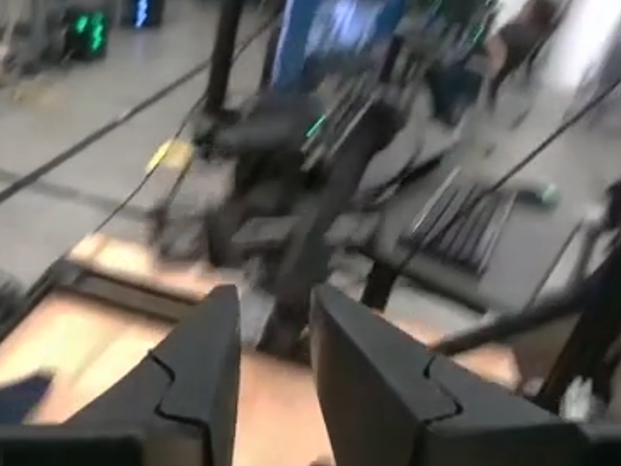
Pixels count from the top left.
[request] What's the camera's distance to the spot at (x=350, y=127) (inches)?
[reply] Roughly 25.1 in from the viewpoint.
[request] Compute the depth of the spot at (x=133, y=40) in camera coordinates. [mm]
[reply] 5874 mm or so.
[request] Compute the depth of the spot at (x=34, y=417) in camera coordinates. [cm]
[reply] I'd estimate 61.0 cm.
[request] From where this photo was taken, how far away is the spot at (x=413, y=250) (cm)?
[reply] Its depth is about 104.9 cm.
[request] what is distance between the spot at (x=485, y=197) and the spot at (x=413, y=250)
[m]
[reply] Roughly 0.358 m in a straight line.
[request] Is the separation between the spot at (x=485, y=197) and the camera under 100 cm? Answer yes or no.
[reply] no
